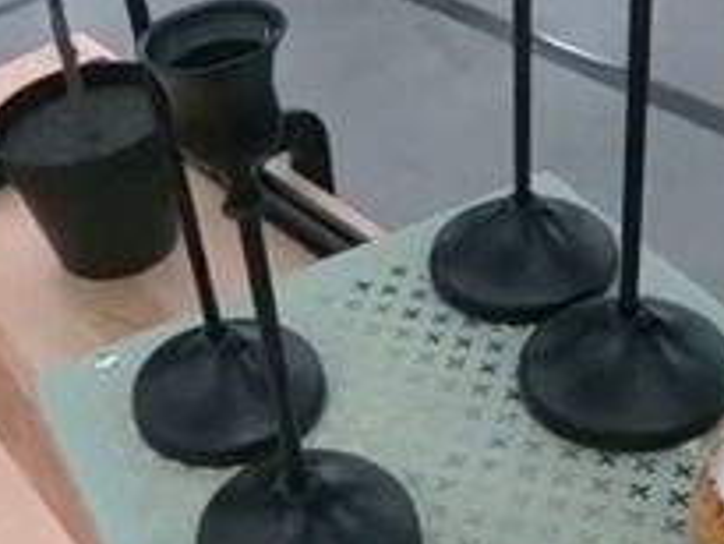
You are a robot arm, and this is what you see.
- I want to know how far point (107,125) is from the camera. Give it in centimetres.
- 69.1 cm
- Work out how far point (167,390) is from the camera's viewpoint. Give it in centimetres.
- 39.9 cm
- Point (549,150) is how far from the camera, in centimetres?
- 241.9 cm
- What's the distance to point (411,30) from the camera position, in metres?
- 2.852 m
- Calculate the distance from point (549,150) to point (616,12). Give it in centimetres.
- 59.4 cm
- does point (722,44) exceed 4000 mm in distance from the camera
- No
